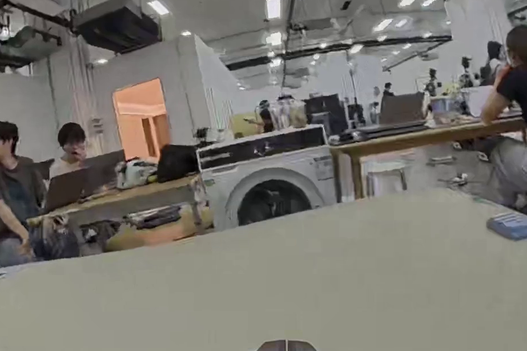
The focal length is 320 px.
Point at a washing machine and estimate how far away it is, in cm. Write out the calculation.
Position in the image: (267, 176)
Endpoints: (205, 190), (331, 160)
Span in the image = sqrt((331 - 205)^2 + (190 - 160)^2) = 130 px
Physical span ≈ 58.4 cm
Depth = focal length * physical span / span in the image = 320 * 58.4 / 130 = 143.8 cm
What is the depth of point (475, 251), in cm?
57.8
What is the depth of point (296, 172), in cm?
143.7
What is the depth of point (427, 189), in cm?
108.8
